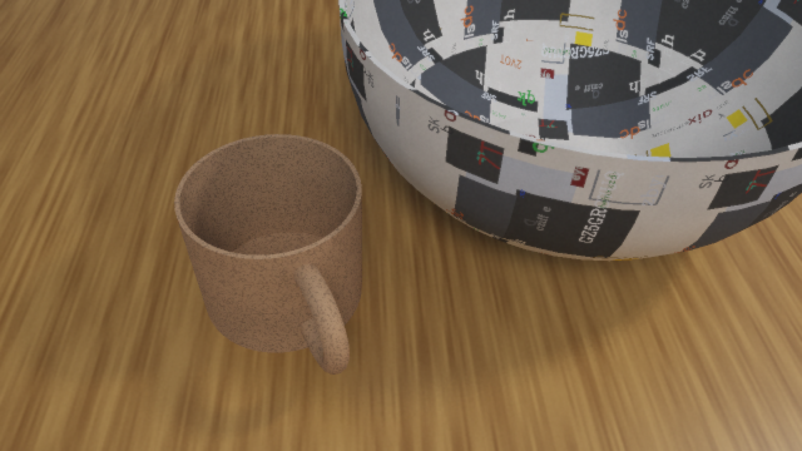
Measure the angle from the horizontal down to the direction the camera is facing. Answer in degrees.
45°.
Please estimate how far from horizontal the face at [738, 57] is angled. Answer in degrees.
65°.
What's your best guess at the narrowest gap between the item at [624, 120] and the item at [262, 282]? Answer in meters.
0.016 metres.
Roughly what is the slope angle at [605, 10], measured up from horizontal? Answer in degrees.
65°.
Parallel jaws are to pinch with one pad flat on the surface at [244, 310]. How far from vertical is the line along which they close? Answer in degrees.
89°.
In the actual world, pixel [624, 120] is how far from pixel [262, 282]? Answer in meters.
0.258 metres.
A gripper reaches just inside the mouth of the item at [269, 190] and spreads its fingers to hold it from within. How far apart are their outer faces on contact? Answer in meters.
0.072 metres.
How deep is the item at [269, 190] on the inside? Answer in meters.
0.061 metres.
